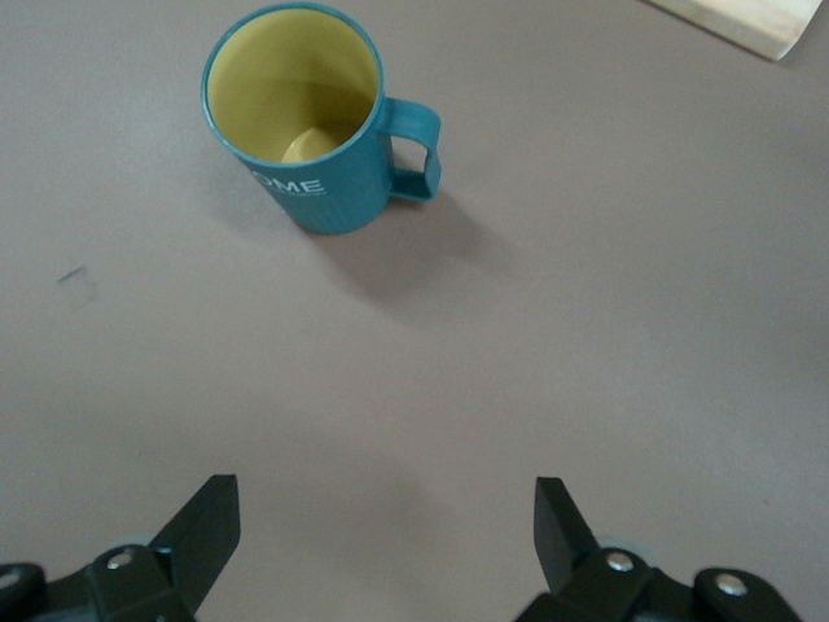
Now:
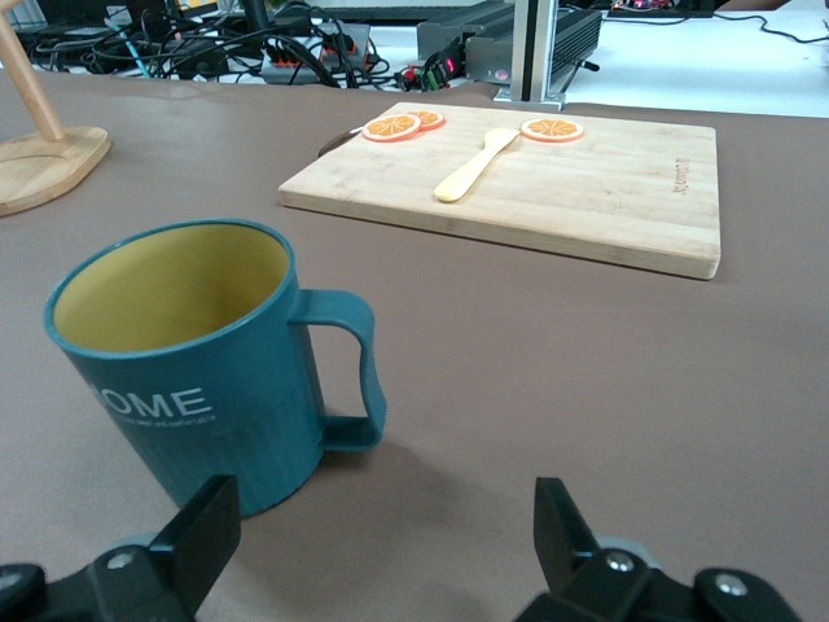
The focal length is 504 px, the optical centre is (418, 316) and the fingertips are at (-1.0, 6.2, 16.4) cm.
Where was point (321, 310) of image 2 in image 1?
[402, 124]
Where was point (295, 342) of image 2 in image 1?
[380, 145]
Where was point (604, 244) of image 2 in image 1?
[688, 1]
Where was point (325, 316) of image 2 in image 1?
[404, 131]
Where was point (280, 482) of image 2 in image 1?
[360, 216]
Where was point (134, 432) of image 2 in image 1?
[273, 192]
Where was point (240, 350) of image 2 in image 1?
[344, 161]
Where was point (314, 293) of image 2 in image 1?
[396, 104]
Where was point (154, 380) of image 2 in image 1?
[290, 176]
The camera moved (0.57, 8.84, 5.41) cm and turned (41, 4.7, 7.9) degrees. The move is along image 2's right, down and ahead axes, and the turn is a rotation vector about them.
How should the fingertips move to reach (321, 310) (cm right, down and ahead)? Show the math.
In image 1: (402, 124)
Lens distortion: small
With the camera's turn undone = (402, 124) rotated by (-41, -4.7, -7.9) degrees = (358, 507)
Parallax in y = 507 - 310 = 197 px
Pixels from centre = 507 - 316 = 191 px
Depth = (focal length · move down - pixels from centre · move ahead) / parallax = (504 · 8.84 - 191 · 5.41) / 197 = (4455.36 - 1033.31) / 197 = 3422.05 / 197 = 17.4 cm
Right of the camera = (x - centre x) · depth / focal length = (321 - 418) · 17.4 / 504 = -3.3 cm
Down from the camera = (y - centre y) · depth / focal length = (310 - 316) · 17.4 / 504 = -0.2 cm
Offset = (right, down, depth) - fingertips = (-3.3, -0.2, 17.4) - (-1.0, 6.2, 16.4) = (-2.3, -6.4, 1.0) cm
If I closed now, would that point be between the fingertips? no
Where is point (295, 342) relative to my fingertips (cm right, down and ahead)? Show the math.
In image 1: (380, 145)
Lens distortion: small
With the camera's turn undone = (380, 145) rotated by (-41, -4.7, -7.9) degrees = (337, 532)
Parallax in y = 532 - 342 = 190 px
Pixels from centre = 532 - 316 = 216 px
Depth = (focal length · move down - pixels from centre · move ahead) / parallax = (504 · 8.84 - 216 · 5.41) / 190 = (4455.36 - 1168.56) / 190 = 3286.8 / 190 = 17.3 cm
Right of the camera = (x - centre x) · depth / focal length = (295 - 418) · 17.3 / 504 = -4.2 cm
Down from the camera = (y - centre y) · depth / focal length = (342 - 316) · 17.3 / 504 = 0.9 cm
Offset = (right, down, depth) - fingertips = (-4.2, 0.9, 17.3) - (-1.0, 6.2, 16.4) = (-3.2, -5.3, 0.9) cm
If I closed now, would that point be between the fingertips? no
